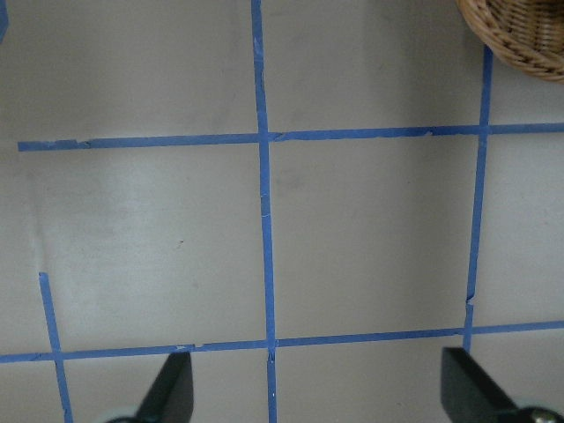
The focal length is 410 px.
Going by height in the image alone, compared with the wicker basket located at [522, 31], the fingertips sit lower.
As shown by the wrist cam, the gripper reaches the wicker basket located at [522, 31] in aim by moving up.
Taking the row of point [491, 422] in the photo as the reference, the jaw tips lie above it.
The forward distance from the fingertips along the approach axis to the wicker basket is 0.26m.
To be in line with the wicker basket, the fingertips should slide 0.23m right.
